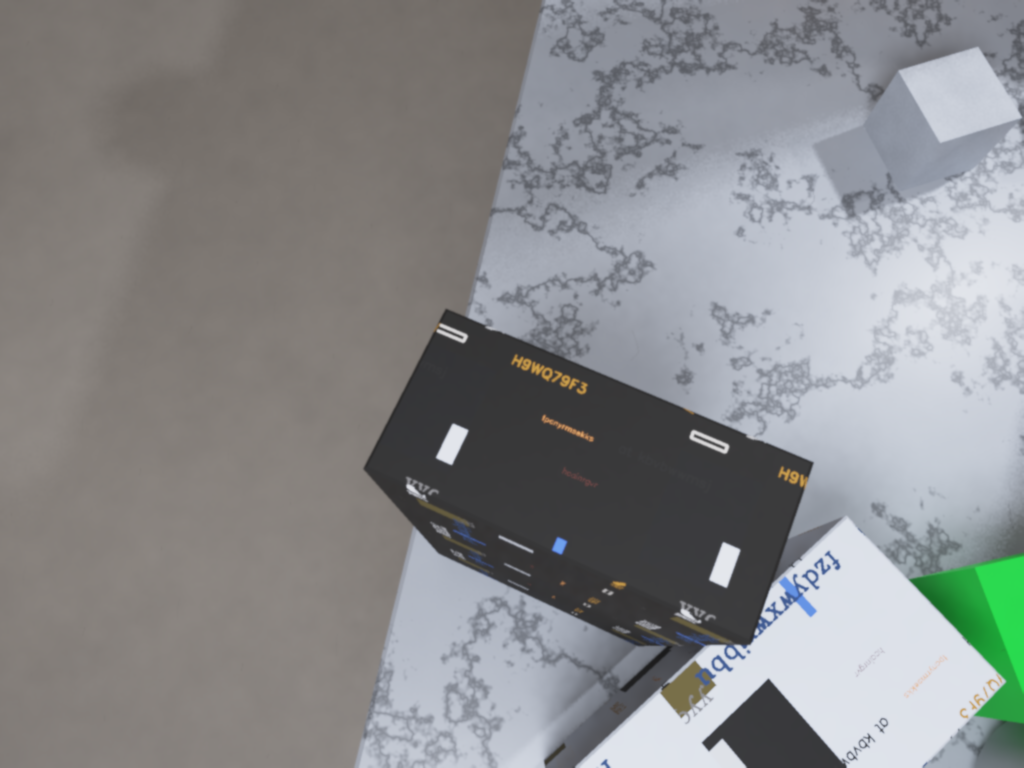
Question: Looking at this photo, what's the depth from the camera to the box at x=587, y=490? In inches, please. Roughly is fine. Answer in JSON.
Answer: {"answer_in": 7}

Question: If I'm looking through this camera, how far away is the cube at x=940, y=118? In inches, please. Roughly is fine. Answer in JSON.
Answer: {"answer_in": 14}

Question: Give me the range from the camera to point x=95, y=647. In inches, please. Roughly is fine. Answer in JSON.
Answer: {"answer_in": 39}

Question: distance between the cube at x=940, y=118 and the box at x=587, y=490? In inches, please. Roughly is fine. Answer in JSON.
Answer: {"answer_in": 11}

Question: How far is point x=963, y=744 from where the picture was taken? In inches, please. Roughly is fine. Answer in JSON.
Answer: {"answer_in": 12}

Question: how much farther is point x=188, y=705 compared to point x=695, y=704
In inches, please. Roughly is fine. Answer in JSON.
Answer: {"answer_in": 28}

